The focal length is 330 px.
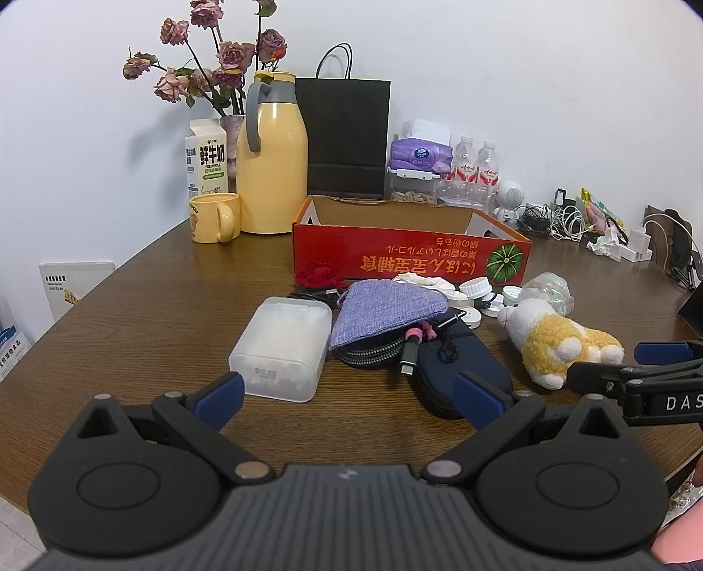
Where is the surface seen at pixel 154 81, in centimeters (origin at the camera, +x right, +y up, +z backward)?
(-54.2, 58.8, -64.8)

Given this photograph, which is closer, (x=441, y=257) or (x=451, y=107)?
(x=441, y=257)

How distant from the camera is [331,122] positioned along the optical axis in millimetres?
656

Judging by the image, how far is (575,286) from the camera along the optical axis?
47.4 centimetres

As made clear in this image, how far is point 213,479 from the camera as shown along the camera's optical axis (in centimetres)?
5.4

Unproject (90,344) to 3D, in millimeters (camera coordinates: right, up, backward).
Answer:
(-270, -52, -262)

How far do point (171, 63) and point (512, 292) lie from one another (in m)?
0.967

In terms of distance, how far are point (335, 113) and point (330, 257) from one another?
1.377ft

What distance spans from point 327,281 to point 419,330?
147 millimetres

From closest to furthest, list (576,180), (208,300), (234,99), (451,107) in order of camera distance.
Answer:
(208,300) < (234,99) < (451,107) < (576,180)

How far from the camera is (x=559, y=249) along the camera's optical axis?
26.99 inches

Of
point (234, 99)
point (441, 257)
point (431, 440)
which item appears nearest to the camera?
point (431, 440)

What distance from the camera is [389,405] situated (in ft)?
0.765

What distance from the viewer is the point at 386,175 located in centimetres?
71.8

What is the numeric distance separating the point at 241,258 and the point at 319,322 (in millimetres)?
278

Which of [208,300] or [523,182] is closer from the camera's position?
[208,300]

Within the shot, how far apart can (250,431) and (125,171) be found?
92.2 centimetres

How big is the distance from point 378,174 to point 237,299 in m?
0.474

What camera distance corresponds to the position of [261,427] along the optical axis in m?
0.207

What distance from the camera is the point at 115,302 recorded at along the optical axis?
1.127 feet

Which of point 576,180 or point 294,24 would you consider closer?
point 294,24

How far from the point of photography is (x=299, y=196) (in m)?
0.607

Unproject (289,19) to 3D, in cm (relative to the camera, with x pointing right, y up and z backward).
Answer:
(-15.5, 70.1, -61.2)
